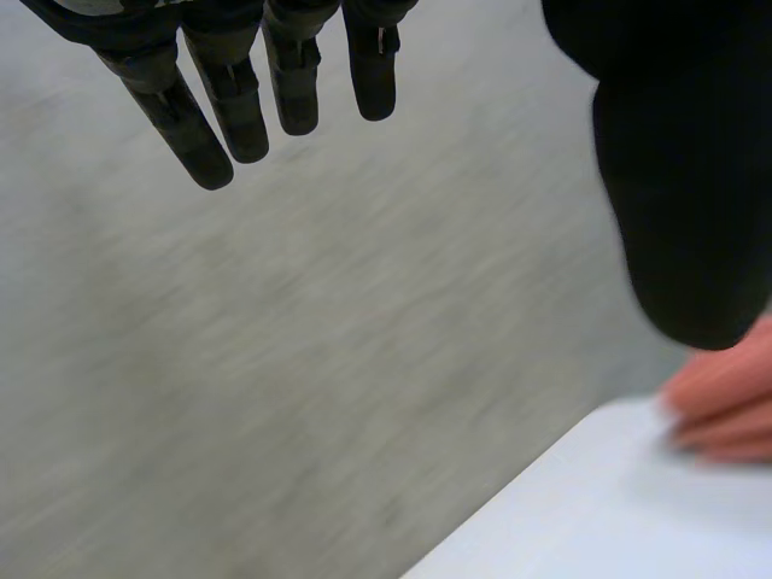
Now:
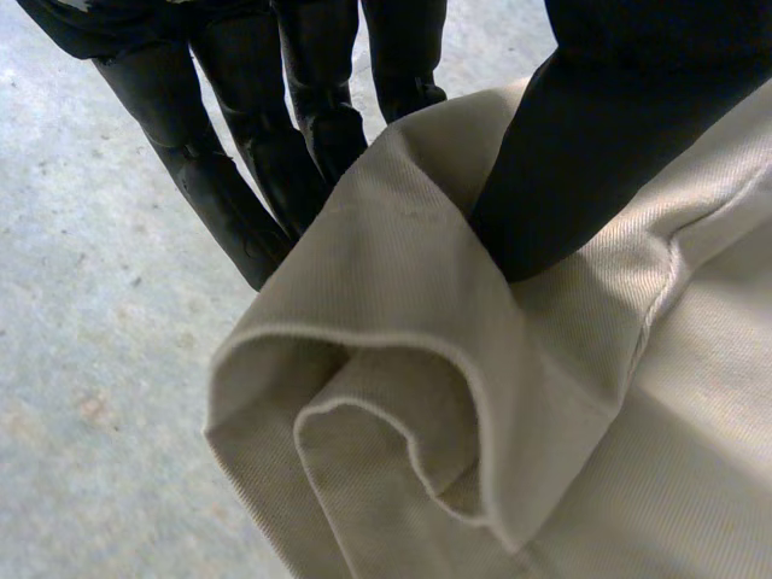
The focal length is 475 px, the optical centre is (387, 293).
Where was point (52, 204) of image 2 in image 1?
out of view
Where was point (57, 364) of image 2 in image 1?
out of view
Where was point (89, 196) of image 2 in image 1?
out of view
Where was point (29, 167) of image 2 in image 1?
out of view
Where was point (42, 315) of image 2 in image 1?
out of view
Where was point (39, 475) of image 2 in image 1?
out of view
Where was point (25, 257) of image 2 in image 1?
out of view
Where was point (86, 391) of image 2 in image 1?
out of view
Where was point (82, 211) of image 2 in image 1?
out of view
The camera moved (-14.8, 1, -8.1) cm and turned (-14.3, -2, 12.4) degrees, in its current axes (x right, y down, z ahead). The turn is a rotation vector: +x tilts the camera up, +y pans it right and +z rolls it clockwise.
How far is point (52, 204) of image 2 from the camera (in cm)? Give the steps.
Match in image 1: out of view, so can't triangulate
Estimated depth ≈ 57.2 cm
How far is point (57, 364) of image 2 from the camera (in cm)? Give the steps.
Match in image 1: out of view, so can't triangulate
Estimated depth ≈ 52.5 cm
